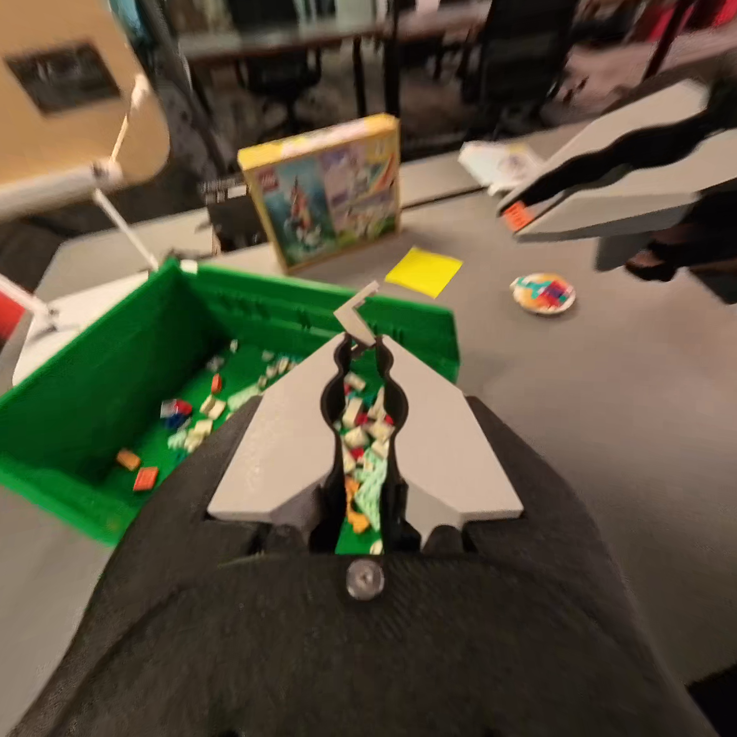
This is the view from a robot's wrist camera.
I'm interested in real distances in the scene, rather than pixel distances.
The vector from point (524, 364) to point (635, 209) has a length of 20.3 centimeters.
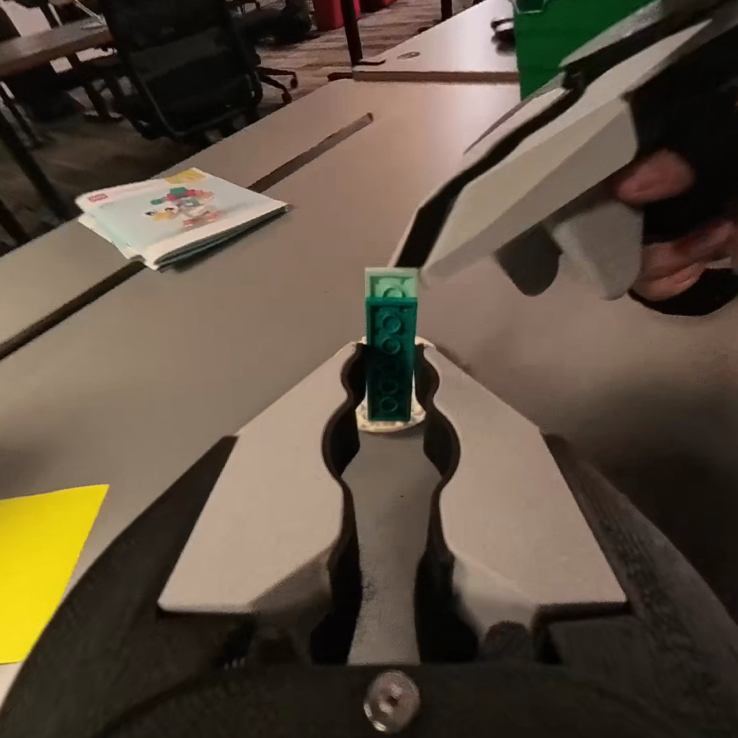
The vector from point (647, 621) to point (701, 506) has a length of 13.7 centimeters.
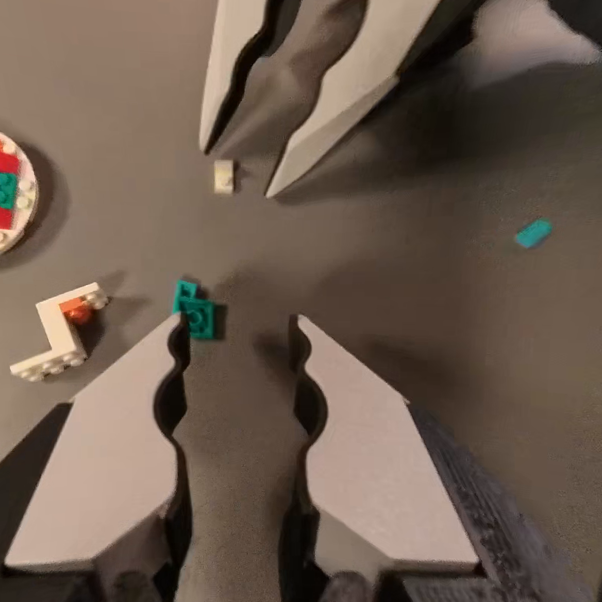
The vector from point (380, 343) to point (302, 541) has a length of 8.9 centimeters.
